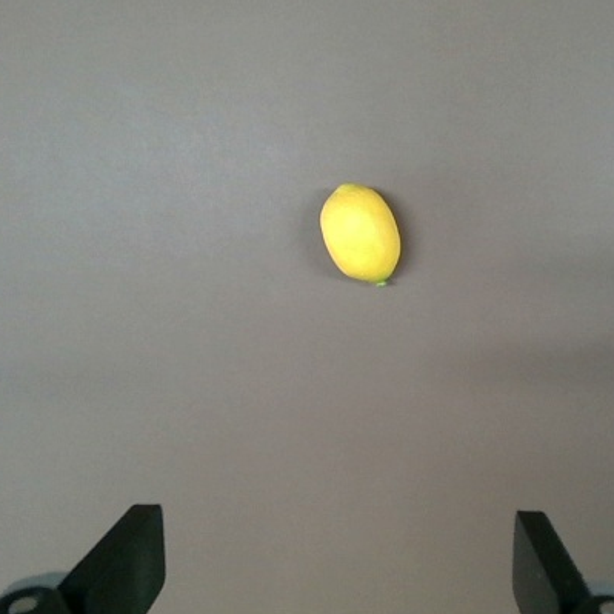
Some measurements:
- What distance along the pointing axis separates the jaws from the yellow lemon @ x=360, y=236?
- 33.5cm
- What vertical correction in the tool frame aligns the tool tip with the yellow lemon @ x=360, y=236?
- 9.7cm up
